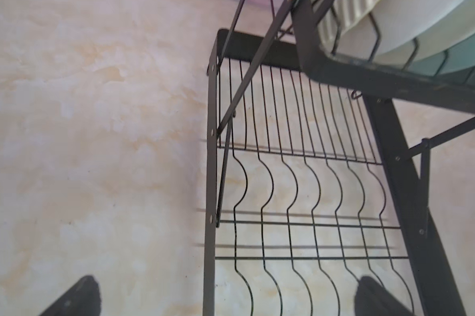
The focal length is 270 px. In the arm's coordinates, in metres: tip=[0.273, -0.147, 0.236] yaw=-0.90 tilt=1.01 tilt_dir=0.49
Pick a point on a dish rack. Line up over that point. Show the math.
Dish rack: at (318, 217)
Going straight down, the gripper lands at: (161, 299)
Offset right in the picture: about 0.202 m
Offset up in the picture: about 0.091 m
Picture right, in the arm's axes = (cos(yaw), sin(yaw)) = (cos(-0.90), sin(-0.90)) = (0.622, -0.783)
Picture up, in the arm's axes = (-sin(yaw), cos(yaw)) = (0.783, 0.622)
Move = offset right * picture right + offset up * picture up = 0.202 * (0.622, -0.783) + 0.091 * (0.783, 0.622) = (0.197, -0.102) m
New position = tip + move = (0.273, -0.147) + (0.197, -0.102) = (0.470, -0.249) m
Distance to move = sqrt(0.197^2 + (-0.102)^2) = 0.222 m
Lined up before the move (within 0.02 m)? 0.222 >= 0.02, so no
